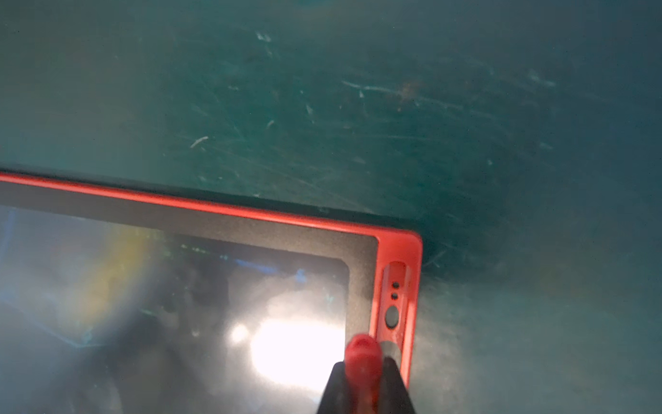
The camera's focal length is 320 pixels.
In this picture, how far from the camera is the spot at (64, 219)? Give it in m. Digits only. 0.144
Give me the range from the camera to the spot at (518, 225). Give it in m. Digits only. 0.103
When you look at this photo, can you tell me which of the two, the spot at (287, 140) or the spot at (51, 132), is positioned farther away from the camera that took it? spot at (51, 132)
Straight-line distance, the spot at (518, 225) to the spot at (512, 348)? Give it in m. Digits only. 0.042
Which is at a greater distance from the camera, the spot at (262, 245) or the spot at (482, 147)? spot at (262, 245)
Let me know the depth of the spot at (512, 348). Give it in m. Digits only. 0.111
